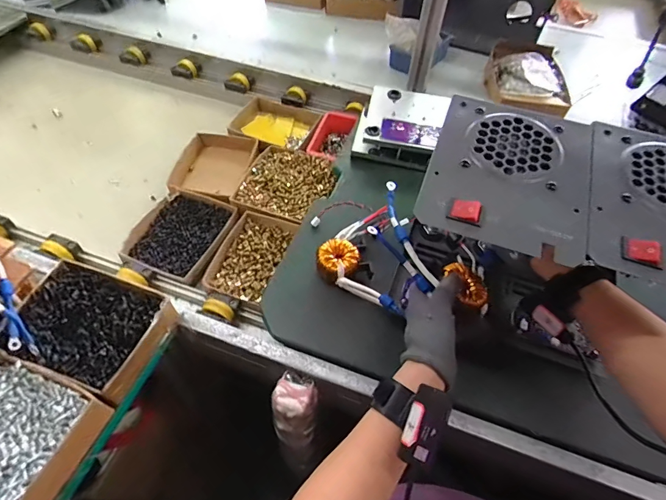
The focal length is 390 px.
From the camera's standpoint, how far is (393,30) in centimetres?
83.3

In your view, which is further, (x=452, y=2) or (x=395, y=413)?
(x=452, y=2)

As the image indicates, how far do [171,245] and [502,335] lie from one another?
1.779ft

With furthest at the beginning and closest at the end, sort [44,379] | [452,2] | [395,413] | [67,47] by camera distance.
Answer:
1. [67,47]
2. [452,2]
3. [44,379]
4. [395,413]

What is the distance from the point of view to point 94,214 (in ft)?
2.425

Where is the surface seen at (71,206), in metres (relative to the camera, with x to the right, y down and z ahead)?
(-0.495, -0.083, 0.743)

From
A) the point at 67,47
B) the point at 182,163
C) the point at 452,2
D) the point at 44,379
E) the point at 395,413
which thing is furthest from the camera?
the point at 67,47

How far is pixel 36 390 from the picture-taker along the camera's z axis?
0.445 m

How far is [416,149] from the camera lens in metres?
0.661

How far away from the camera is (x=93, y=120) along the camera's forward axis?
894mm

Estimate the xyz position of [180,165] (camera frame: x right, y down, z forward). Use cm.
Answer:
(-31.1, -17.2, 80.0)

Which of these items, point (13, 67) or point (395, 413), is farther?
point (13, 67)

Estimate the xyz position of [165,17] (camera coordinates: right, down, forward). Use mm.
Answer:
(-441, -611, 1033)

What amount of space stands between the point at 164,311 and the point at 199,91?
639 mm

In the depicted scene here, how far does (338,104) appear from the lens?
0.879 m

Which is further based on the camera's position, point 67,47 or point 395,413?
point 67,47

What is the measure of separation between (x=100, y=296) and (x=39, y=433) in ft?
0.548

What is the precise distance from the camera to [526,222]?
0.347 meters

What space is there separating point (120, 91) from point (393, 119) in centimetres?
67.8

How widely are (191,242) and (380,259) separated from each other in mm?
336

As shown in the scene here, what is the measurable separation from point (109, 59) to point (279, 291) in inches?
32.96

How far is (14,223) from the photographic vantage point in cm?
67.7

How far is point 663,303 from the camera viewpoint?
0.366 m
